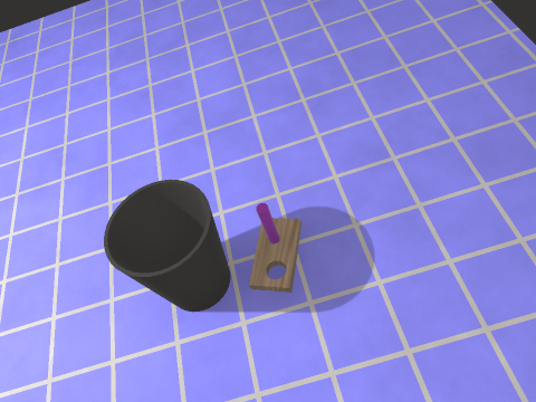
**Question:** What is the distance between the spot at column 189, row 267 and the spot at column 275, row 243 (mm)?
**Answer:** 106 mm.

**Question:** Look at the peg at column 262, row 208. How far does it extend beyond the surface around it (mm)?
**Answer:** 50 mm.

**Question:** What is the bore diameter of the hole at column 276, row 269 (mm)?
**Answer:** 18 mm.

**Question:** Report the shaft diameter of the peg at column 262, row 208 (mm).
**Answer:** 10 mm.

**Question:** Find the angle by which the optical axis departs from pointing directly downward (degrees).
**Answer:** 37°.

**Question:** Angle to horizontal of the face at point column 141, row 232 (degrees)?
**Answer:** 82°.

